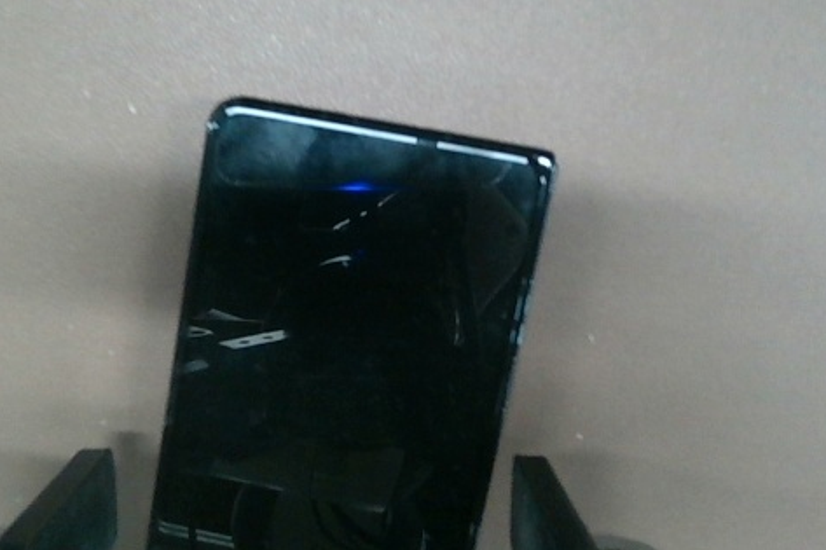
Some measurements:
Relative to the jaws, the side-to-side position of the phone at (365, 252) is 0.4in right.
